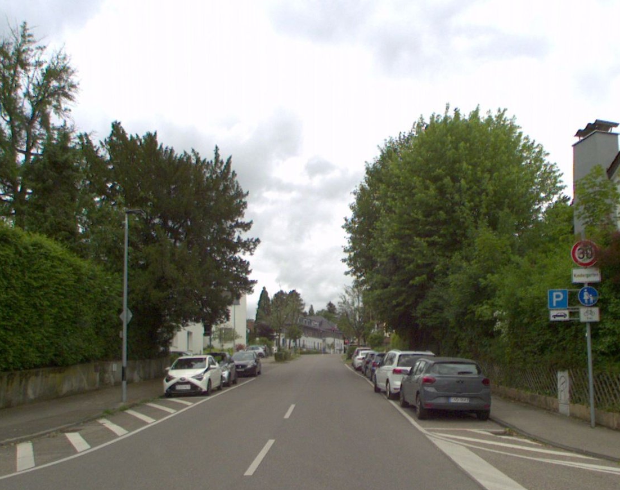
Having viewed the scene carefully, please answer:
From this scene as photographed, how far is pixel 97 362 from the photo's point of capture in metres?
20.9

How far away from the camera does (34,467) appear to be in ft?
25.9

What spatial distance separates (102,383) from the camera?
22044 mm

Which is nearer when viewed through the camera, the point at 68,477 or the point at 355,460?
the point at 68,477

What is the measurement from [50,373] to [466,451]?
13873 mm

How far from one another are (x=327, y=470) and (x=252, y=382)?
741 inches

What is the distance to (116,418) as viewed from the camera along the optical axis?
13742 millimetres

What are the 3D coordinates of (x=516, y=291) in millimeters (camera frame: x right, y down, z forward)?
(5566, 1259, 14588)

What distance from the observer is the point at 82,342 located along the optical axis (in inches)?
742

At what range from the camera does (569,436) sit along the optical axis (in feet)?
32.2

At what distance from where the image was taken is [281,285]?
55.6 m

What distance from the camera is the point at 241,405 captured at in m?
15.6

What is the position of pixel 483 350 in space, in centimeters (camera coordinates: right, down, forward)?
(653, 389, 2006)

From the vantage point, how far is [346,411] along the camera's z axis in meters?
14.0

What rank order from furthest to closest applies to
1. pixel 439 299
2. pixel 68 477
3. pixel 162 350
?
pixel 162 350, pixel 439 299, pixel 68 477

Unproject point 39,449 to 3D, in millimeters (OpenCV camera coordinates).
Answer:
(-4847, 3590, 9355)

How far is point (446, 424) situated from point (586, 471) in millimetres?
4809

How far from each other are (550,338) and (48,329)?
1444 centimetres

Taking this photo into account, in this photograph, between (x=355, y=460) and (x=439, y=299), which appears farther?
(x=439, y=299)

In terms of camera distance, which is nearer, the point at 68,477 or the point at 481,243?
the point at 68,477

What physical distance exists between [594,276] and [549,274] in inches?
95.8

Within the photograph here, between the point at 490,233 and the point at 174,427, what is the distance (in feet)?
52.4

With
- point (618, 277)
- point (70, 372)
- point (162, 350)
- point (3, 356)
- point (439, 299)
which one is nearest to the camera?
point (618, 277)
